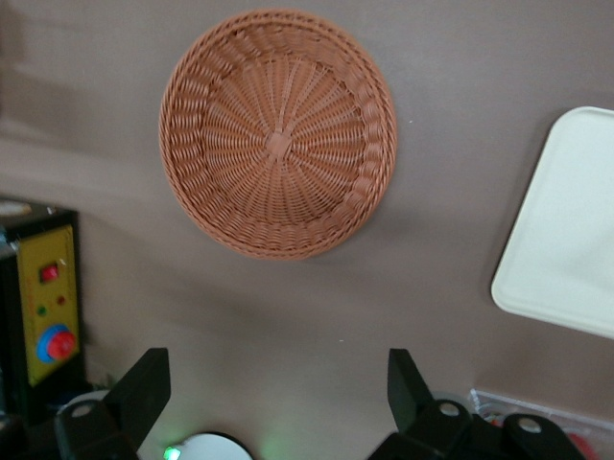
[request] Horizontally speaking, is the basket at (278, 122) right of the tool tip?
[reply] No
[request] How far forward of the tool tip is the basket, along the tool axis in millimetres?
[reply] 348
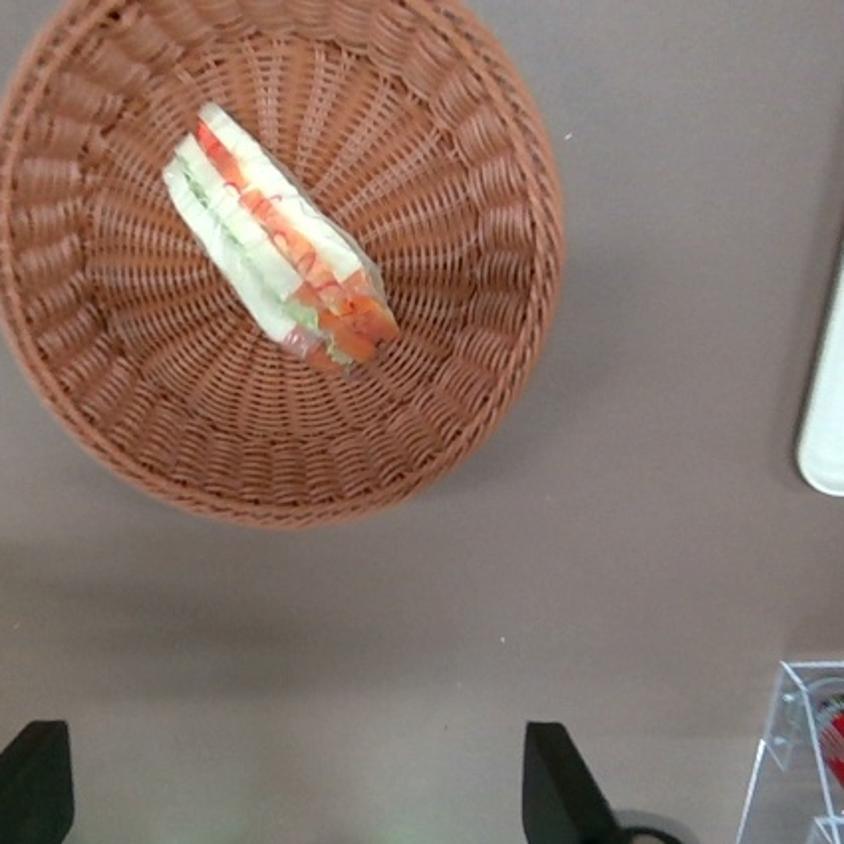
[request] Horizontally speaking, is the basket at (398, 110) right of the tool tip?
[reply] Yes
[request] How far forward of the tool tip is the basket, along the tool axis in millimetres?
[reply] 274
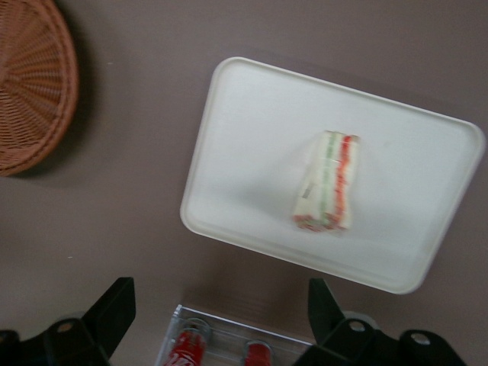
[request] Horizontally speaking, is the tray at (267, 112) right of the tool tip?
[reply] Yes
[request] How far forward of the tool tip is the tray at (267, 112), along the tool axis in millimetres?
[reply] 279
